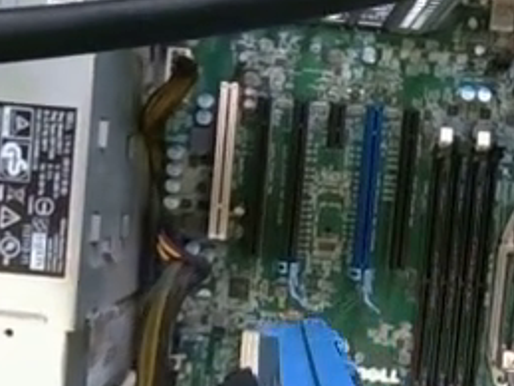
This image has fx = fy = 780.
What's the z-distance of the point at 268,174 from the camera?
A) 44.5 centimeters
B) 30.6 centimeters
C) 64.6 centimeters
A
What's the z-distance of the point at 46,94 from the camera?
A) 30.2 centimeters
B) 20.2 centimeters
A
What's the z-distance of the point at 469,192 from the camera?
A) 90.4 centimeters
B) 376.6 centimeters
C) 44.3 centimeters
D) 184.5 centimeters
C
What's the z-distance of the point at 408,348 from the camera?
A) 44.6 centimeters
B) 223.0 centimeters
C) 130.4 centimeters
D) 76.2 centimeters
A
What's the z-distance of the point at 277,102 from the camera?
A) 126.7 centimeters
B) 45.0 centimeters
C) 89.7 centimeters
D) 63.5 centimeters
B
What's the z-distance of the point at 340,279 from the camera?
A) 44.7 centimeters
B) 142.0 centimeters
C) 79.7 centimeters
A
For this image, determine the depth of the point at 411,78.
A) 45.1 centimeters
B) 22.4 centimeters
A
